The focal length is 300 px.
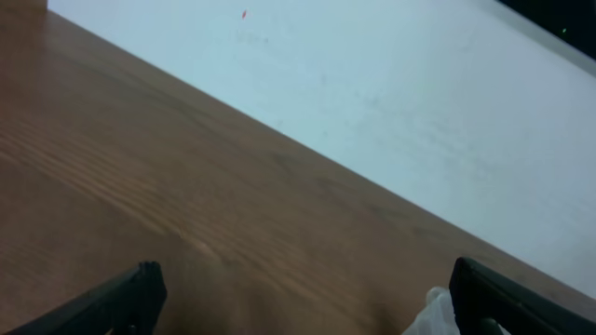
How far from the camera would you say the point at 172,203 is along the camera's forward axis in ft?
1.132

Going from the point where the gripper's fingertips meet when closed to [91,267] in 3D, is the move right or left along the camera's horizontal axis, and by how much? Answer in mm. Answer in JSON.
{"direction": "left", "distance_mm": 173}

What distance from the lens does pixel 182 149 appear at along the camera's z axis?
1.409ft

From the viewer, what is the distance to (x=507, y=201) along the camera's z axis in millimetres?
609

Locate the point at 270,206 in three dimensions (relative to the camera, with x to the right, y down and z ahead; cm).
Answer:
(-4.0, 5.3, 42.2)

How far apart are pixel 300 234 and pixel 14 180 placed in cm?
30.5

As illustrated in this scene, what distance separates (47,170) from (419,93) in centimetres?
54.3

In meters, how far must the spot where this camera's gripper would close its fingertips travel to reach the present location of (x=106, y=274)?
0.231

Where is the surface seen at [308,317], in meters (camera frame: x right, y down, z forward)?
(0.010, 0.153, 0.308)

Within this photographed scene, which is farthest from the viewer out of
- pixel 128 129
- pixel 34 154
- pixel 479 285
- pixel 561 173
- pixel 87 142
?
pixel 561 173

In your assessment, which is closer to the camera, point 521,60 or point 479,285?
point 479,285

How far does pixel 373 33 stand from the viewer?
0.506 m

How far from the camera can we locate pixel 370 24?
50.2 centimetres

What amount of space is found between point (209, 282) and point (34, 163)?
0.216 meters

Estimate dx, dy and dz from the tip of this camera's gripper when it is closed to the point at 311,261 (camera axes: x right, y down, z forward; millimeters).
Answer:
(16, 81, 280)

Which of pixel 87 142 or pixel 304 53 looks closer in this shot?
pixel 87 142

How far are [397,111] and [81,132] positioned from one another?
0.490 meters

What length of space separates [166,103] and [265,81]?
18.2cm

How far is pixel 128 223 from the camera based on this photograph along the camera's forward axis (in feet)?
0.982

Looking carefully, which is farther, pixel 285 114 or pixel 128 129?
pixel 285 114

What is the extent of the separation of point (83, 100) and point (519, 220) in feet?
2.661

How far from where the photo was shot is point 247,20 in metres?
0.526

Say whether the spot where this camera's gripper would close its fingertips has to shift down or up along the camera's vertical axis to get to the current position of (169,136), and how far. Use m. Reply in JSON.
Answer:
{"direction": "up", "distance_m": 0.080}

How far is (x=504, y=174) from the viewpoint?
584 millimetres

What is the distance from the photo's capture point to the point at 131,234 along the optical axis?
290mm

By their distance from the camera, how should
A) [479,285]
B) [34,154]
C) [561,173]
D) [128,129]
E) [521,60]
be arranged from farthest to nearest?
[561,173]
[521,60]
[128,129]
[34,154]
[479,285]

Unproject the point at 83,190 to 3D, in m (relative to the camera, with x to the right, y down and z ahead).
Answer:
(-0.219, 0.022, 0.304)
